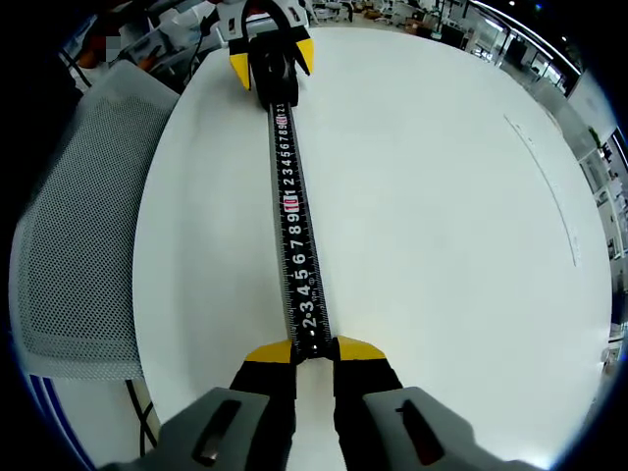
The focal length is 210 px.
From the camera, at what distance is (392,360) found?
0.121m

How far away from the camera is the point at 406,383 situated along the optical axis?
0.114 m

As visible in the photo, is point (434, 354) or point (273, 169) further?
point (273, 169)

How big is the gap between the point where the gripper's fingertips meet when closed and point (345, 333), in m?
0.016

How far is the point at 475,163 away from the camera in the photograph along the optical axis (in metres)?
0.170

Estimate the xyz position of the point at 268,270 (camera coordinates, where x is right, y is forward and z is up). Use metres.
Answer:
(-0.034, 0.144, -0.020)

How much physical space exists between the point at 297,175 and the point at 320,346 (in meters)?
0.120

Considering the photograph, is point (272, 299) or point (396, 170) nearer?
point (272, 299)

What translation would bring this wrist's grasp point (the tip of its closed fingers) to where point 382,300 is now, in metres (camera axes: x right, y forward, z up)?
(0.041, 0.009, 0.021)

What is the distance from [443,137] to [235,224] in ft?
0.758

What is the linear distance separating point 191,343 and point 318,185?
163 mm

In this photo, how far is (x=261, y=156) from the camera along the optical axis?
0.175 metres

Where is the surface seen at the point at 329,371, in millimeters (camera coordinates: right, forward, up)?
(8, 120, -87)

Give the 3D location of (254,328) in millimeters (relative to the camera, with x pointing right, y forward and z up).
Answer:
(-43, 131, -60)

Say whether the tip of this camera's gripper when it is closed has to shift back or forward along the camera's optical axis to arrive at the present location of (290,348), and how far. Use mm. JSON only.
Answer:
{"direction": "back", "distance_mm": 35}

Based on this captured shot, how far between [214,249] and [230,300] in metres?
0.042

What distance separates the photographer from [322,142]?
177mm

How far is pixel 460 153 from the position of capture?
0.569 feet

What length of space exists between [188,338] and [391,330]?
0.153 metres

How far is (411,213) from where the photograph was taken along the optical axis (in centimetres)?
15.3

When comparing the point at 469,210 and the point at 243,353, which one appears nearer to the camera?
the point at 243,353

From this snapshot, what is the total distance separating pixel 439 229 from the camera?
0.148 metres

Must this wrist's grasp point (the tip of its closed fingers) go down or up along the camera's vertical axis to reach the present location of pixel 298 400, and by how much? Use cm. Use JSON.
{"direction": "down", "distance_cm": 4.9}

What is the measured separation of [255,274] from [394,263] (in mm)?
100

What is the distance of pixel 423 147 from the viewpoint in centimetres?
17.5
